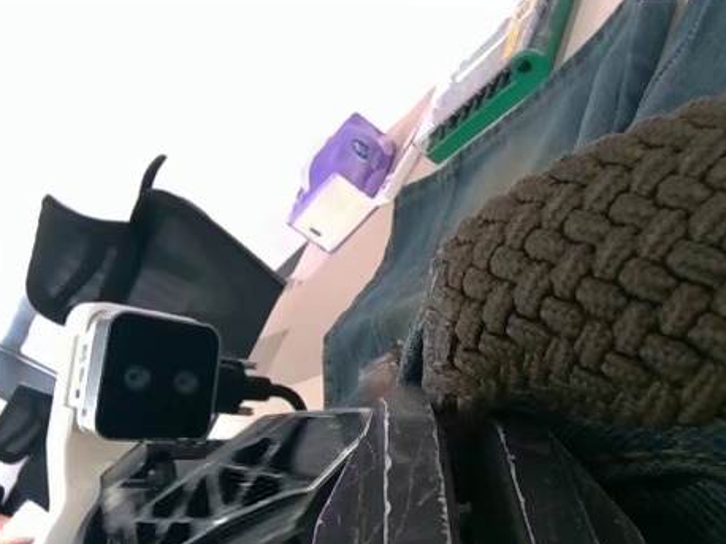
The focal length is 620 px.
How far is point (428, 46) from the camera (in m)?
0.810
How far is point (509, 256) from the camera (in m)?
0.080
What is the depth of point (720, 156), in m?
0.070
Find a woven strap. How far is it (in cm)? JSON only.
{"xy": [710, 265], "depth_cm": 6.5}
